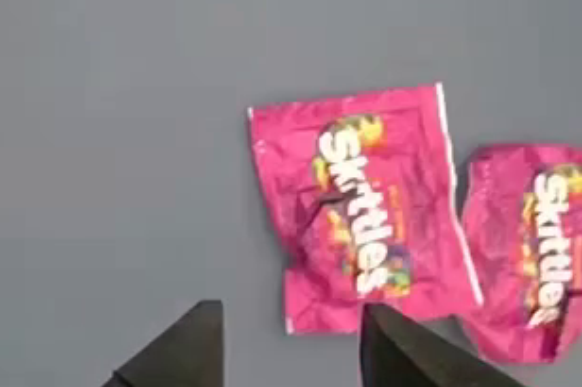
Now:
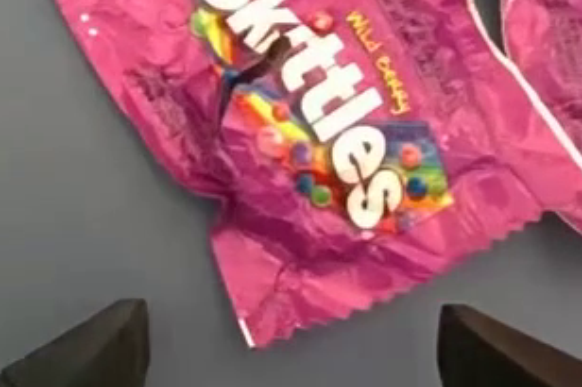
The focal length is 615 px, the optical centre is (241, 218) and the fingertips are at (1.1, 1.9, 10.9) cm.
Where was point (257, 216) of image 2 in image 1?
[312, 270]
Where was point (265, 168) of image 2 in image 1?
[325, 248]
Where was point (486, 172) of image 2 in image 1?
[429, 284]
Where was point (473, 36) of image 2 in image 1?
[447, 214]
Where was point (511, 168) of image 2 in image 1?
[443, 286]
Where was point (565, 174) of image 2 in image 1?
[468, 298]
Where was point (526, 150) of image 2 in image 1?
[453, 279]
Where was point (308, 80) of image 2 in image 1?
[360, 212]
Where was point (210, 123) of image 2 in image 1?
[306, 217]
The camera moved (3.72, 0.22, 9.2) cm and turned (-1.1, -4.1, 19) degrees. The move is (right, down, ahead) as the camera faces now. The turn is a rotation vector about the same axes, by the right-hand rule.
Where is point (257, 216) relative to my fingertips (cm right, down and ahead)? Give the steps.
Match in image 1: (312, 270)
Lens distortion: small
With the camera's turn undone = (312, 270) rotated by (1.1, 4.1, -19) degrees = (367, 225)
Disparity in x = 367 - 257 = 110 px
Pixels from centre = 367 - 241 = 126 px
Depth = (focal length × move right - pixels from centre × move ahead) / disparity = (615 × 3.72 - 126 × 9.2) / 110 = (2287.8 - 1159.2) / 110 = 1128.6 / 110 = 10.3 cm
Right of the camera = (x - centre x) × depth / focal length = (257 - 241) × 10.3 / 615 = 0.3 cm
Down from the camera = (y - centre y) × depth / focal length = (216 - 218) × 10.3 / 615 = 0.0 cm
From the fingertips = (right, down, depth) - fingertips = (0.3, 0.0, 10.3) - (1.1, 1.9, 10.9) = (-0.8, -1.9, -0.6) cm
Would the fingertips close on that exact spot? no
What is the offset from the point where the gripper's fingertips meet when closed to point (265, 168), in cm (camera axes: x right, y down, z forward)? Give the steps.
Match in image 1: (325, 248)
Lens distortion: small
With the camera's turn undone = (325, 248) rotated by (1.1, 4.1, -19) degrees = (373, 200)
Disparity in x = 373 - 265 = 108 px
Pixels from centre = 373 - 241 = 132 px
Depth = (focal length × move right - pixels from centre × move ahead) / disparity = (615 × 3.72 - 132 × 9.2) / 108 = (2287.8 - 1214.4) / 108 = 1073.4 / 108 = 9.9 cm
Right of the camera = (x - centre x) × depth / focal length = (265 - 241) × 9.9 / 615 = 0.4 cm
Down from the camera = (y - centre y) × depth / focal length = (168 - 218) × 9.9 / 615 = -0.8 cm
From the fingertips = (right, down, depth) - fingertips = (0.4, -0.8, 9.9) - (1.1, 1.9, 10.9) = (-0.7, -2.7, -1.0) cm
Would the fingertips close on that exact spot? no
